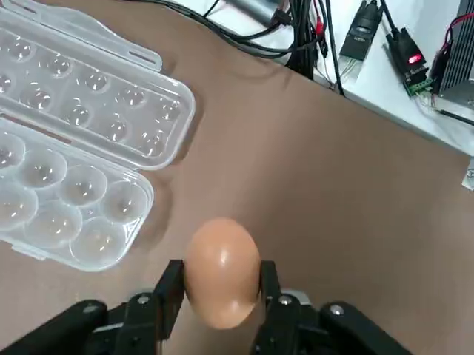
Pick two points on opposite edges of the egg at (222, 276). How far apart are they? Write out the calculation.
Actual span ≈ 5.7 cm
Edge pixels: (222, 218), (222, 328)
Span in the image = 328 − 218 = 110 px
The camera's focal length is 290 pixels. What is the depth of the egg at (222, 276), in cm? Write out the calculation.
Distance from the camera = focal length × actual span / span in the image = 290 × 5.7 / 110 = 15.0 cm
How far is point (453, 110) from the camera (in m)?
0.382
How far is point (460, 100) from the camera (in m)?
0.372
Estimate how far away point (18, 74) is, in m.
0.334
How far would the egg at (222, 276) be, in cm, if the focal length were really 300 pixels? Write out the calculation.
Distance from the camera = focal length × actual span / span in the image = 300 × 5.7 / 110 = 15.5 cm
